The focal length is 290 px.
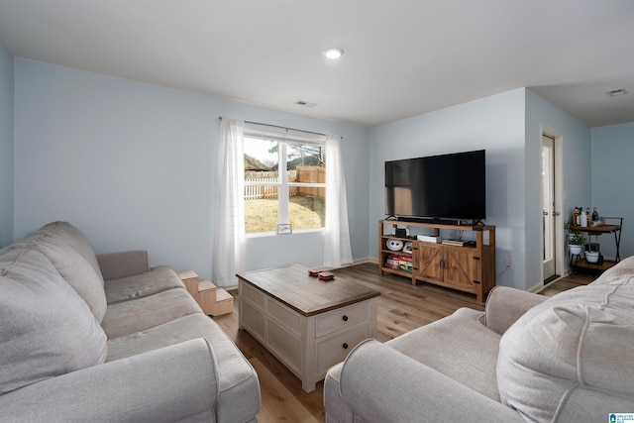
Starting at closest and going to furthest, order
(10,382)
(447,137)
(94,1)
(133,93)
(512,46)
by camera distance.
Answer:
1. (10,382)
2. (94,1)
3. (512,46)
4. (133,93)
5. (447,137)

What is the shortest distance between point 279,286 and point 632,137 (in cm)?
646

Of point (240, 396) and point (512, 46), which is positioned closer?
point (240, 396)

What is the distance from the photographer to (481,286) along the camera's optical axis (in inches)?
130

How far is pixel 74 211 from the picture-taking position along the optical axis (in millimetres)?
2879

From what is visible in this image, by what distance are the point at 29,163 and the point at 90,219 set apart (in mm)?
679

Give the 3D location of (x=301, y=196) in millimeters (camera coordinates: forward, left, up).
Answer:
(4570, 240, 232)

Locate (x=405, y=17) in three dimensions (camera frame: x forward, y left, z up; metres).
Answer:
(2.06, -0.62, 1.37)

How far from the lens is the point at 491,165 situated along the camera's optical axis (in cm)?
370

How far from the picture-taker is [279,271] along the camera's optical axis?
2713mm

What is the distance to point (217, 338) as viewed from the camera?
1496mm

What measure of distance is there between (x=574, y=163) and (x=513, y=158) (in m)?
2.10

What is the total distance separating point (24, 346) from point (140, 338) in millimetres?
683

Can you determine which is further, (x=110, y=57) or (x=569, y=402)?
(x=110, y=57)

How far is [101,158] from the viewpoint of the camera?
2.99 metres

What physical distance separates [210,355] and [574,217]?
558cm

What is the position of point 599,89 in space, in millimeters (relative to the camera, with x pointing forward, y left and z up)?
(3426, -3307, 1425)

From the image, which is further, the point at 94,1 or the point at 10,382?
the point at 94,1

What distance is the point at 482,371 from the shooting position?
3.88ft

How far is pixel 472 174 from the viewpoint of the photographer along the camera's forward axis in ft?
11.5

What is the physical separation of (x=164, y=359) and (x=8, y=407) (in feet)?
1.26

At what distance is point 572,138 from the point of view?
4570 mm

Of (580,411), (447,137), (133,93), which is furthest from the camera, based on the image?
(447,137)
